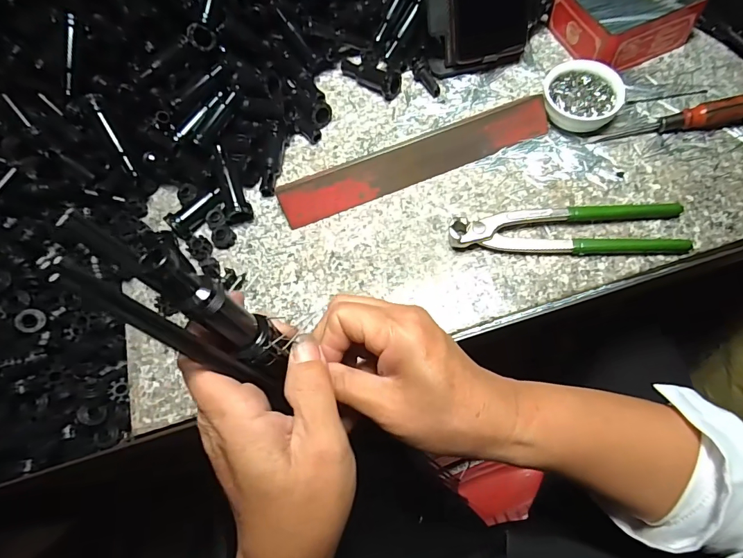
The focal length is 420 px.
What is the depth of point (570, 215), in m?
0.347
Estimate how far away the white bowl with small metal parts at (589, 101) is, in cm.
39.7
